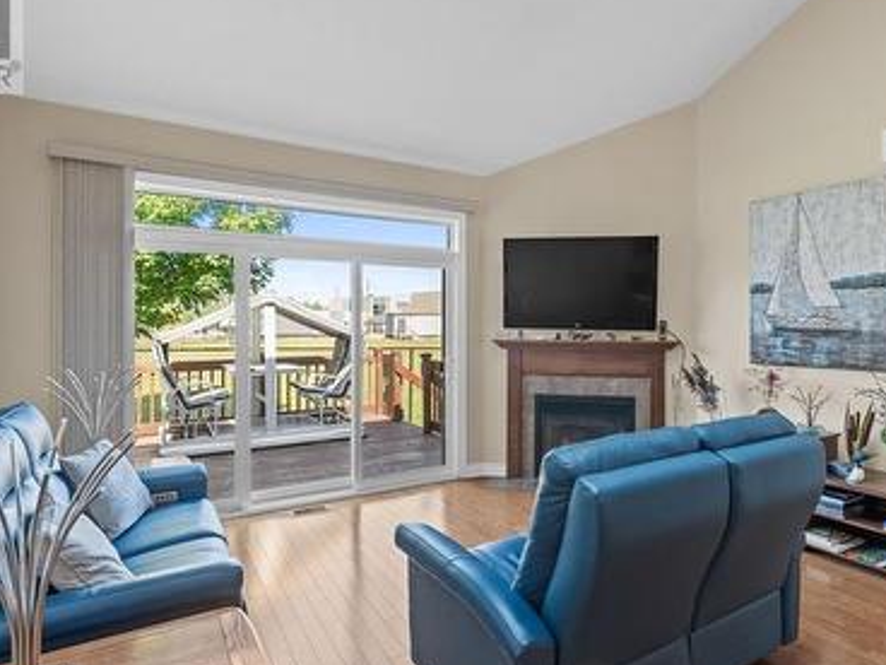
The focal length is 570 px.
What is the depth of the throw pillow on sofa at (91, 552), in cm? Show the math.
Edge pixels: (51, 575), (133, 575)
Physical span: about 25.8 cm
Apparent span = 133 - 51 = 82 px
Distance = focal length * physical span / apparent span = 570 * 25.8 / 82 = 179.3 cm
